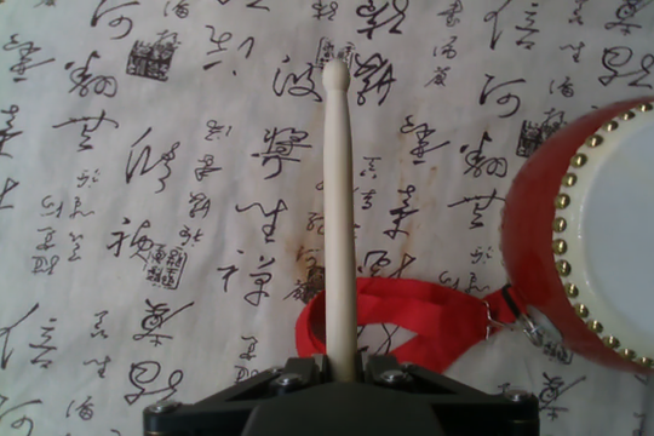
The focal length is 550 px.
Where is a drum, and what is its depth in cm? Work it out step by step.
Pixel: (618, 222)
Opposite edges: (618, 103), (618, 367)
Span in the image = 367 - 103 = 264 px
Physical span ~ 16.2 cm
Depth = focal length * physical span / span in the image = 550 * 16.2 / 264 = 33.8 cm
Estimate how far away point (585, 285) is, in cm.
31.2
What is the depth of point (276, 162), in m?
0.419
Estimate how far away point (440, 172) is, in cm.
42.7
